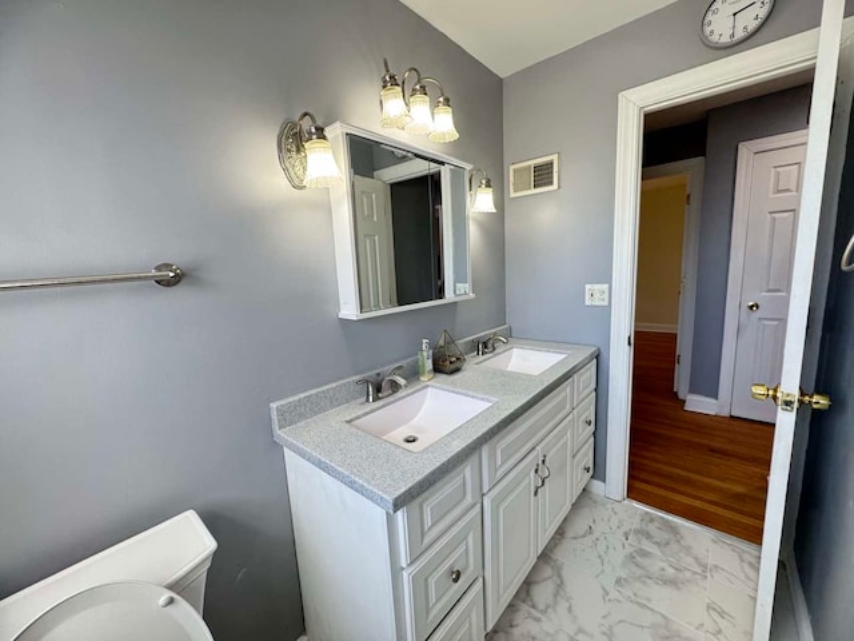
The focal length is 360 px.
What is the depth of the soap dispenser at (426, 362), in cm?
152.7
